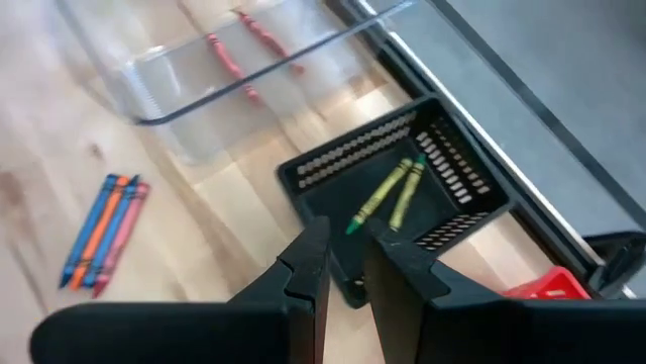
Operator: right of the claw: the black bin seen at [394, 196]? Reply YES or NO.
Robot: YES
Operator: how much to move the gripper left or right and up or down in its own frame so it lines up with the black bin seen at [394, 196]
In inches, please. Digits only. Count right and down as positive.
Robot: 2.2, 2.4
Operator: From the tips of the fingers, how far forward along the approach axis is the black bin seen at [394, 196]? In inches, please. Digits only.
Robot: 6.9
